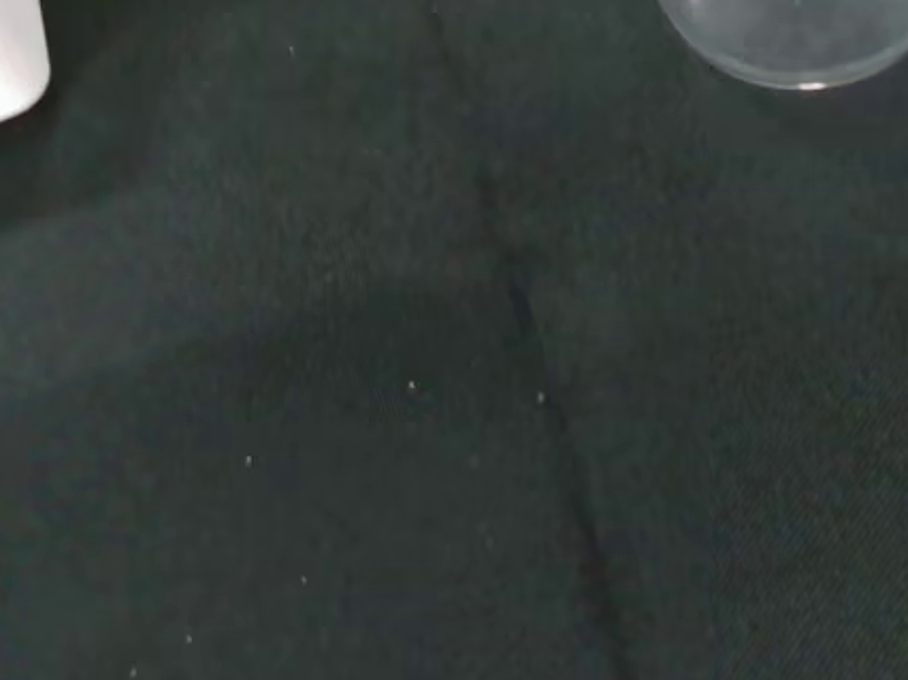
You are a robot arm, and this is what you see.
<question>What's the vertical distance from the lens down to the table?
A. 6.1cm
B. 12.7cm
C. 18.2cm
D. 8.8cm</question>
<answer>C.</answer>
